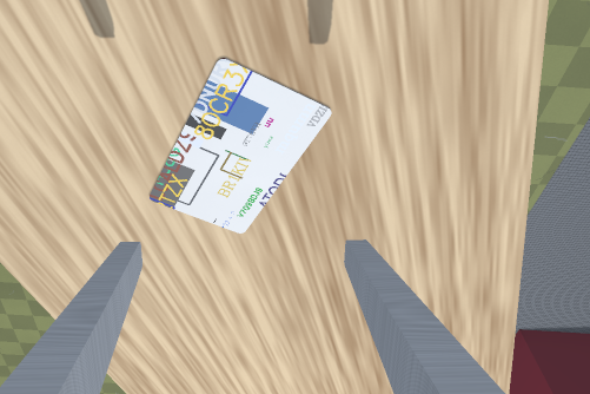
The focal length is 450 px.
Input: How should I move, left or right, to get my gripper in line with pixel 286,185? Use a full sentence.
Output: To center on pixel 286,185, the arm must translate right.
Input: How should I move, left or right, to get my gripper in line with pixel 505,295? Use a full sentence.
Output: To center on pixel 505,295, the arm must translate right.
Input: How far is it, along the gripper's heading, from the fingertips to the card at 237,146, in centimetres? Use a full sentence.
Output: Projected onto the approach axis, the distance from the fingertips to the card at 237,146 comes to 5.4 centimetres.
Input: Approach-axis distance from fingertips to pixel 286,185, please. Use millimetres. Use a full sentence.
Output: Along the tool axis, pixel 286,185 sits beyond the tool tip by 62 millimetres.
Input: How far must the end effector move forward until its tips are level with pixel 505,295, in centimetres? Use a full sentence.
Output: The gripper's remaining advance to be level with pixel 505,295 is 8.6 centimetres.
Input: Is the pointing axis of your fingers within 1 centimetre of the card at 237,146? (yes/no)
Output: No.
